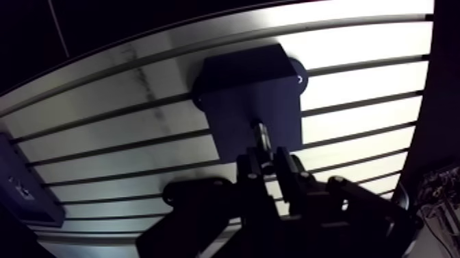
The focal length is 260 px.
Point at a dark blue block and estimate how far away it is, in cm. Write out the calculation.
Pixel: (250, 89)
Endpoints: (203, 112), (301, 94)
Size in the image = √((301 - 203)² + (112 - 94)²) = 100 px
Physical size ≈ 7.5 cm
Distance from the camera = focal length · physical size / size in the image = 260 · 7.5 / 100 = 19.5 cm
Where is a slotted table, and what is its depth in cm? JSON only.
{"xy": [123, 103], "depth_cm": 27.7}
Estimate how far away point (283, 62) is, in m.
0.203
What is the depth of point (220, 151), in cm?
22.4
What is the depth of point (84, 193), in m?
0.383
